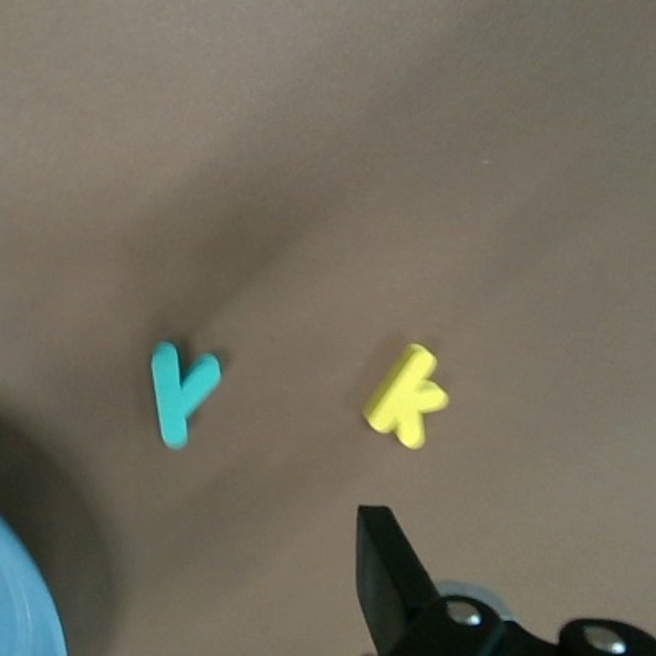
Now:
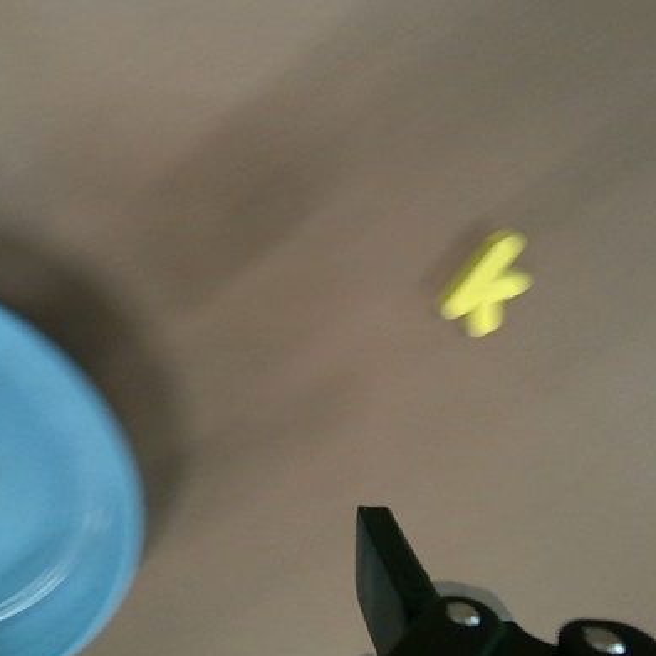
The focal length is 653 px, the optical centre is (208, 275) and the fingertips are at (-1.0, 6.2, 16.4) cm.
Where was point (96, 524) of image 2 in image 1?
out of view
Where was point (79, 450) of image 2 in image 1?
[7, 597]
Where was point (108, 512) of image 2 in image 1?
out of view
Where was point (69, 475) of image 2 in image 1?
[0, 623]
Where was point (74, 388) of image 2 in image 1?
out of view
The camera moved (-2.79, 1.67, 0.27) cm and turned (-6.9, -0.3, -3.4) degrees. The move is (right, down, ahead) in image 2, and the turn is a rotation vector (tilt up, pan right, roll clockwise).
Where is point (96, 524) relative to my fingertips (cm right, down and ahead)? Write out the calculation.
Match in image 1: out of view, so can't triangulate
Estimated depth: about 24.7 cm
Right of the camera = (x - centre x) * depth / focal length = (96 - 208) * 24.7 / 653 = -4.2 cm
Down from the camera = (y - centre y) * depth / focal length = (524 - 275) * 24.7 / 653 = 9.4 cm
From the fingertips = (right, down, depth) - fingertips = (-4.2, 9.4, 24.7) - (-1.0, 6.2, 16.4) = (-3.2, 3.2, 8.3) cm
Is that point where the fingertips would close? no
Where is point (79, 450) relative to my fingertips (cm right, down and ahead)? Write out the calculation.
Match in image 1: (7, 597)
Lens distortion: small
With the camera's turn undone = (7, 597) rotated by (6.9, 0.3, 3.4) degrees = (5, 492)
Parallax in x = 5 - 79 = -74 px
Pixels from centre = 5 - 208 = -203 px
Depth = (focal length * move right - pixels from centre * move ahead) / parallax = (653 * (-2.79) - (-203) * 0.27) / (-74) = (-1821.87 - (-54.81)) / (-74) = -1767.06 / (-74) = 23.9 cm
Right of the camera = (x - centre x) * depth / focal length = (79 - 208) * 23.9 / 653 = -4.7 cm
Down from the camera = (y - centre y) * depth / focal length = (450 - 275) * 23.9 / 653 = 6.4 cm
From the fingertips = (right, down, depth) - fingertips = (-4.7, 6.4, 23.9) - (-1.0, 6.2, 16.4) = (-3.7, 0.2, 7.5) cm
Is that point where the fingertips would close? no
